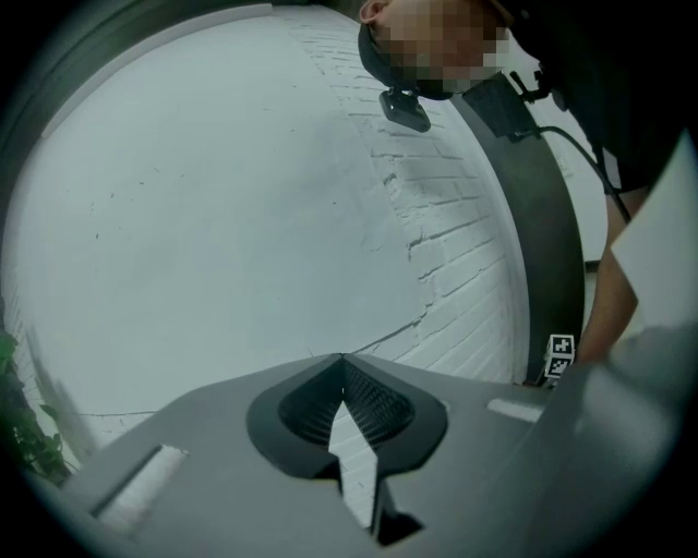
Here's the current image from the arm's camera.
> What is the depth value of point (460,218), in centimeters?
around 33.8 centimeters
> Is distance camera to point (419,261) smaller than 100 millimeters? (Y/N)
N
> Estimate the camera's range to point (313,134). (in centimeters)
around 25.1 centimeters
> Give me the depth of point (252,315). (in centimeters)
around 21.4 centimeters
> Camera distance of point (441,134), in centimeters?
around 35.6 centimeters
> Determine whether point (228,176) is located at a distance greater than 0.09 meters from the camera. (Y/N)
Y
